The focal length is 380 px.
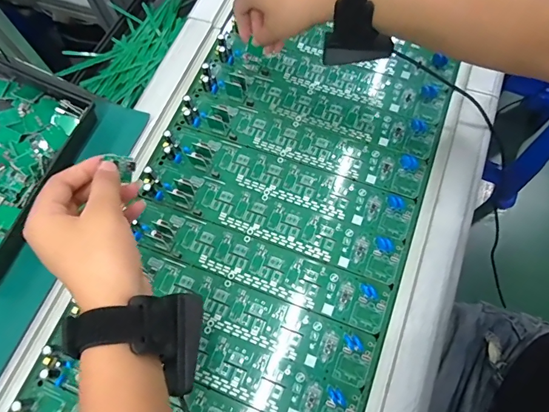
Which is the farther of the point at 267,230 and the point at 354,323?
the point at 267,230

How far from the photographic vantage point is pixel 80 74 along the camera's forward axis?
60.8 cm

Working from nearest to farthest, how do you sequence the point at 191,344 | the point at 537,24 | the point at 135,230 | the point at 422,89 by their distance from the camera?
the point at 191,344 < the point at 537,24 < the point at 135,230 < the point at 422,89

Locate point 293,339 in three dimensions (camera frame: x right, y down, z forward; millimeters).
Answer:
(18, 126, 355)

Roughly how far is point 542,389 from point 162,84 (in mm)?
507

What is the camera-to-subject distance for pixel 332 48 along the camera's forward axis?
1.349 ft

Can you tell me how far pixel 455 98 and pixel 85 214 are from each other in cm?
39.1

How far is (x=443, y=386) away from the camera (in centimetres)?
45.6

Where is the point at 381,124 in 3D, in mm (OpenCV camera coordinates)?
(124, -93, 445)

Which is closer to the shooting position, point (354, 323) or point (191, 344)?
point (191, 344)

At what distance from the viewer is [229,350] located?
0.355 metres

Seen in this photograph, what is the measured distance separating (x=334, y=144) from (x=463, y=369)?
0.312 meters

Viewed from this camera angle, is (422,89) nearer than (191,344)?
No

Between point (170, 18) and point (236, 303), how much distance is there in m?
0.507

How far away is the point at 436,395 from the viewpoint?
45.4cm

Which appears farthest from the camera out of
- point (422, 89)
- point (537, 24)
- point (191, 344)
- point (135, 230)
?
point (422, 89)

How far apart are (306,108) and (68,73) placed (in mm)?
402

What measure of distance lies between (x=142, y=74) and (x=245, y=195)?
0.311m

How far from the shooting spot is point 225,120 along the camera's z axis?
0.447 m

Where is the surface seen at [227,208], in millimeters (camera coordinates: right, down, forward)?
(-51, 3, 411)

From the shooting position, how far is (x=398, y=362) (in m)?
0.334

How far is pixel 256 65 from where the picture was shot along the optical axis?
48.8cm

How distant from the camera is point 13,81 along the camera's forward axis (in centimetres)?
43.6
